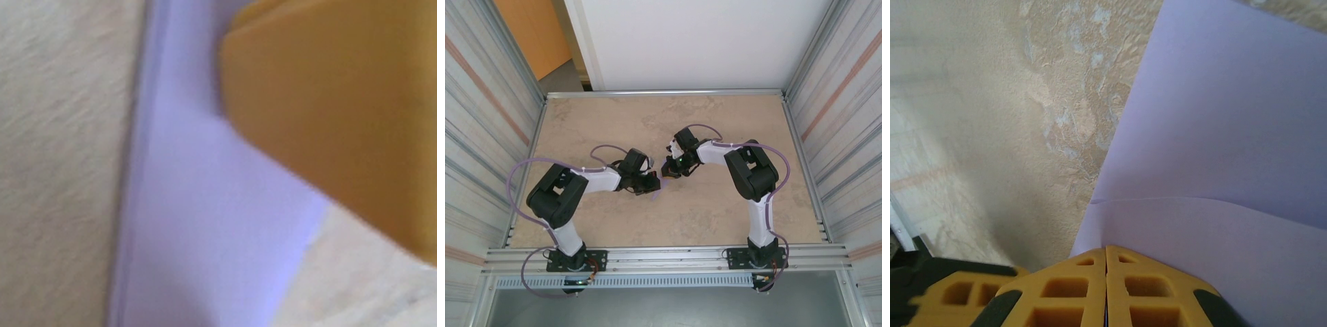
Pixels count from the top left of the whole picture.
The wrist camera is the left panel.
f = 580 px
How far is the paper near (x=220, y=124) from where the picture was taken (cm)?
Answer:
Depth: 8.9 cm.
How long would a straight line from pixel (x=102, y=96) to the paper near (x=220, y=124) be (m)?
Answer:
I get 0.021 m.
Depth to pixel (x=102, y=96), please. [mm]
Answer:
About 76 mm.
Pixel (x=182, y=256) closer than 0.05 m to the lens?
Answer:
No
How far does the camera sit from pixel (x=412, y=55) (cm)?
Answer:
Somewhere near 5.6 cm.
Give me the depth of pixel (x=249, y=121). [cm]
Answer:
Approximately 8.3 cm.
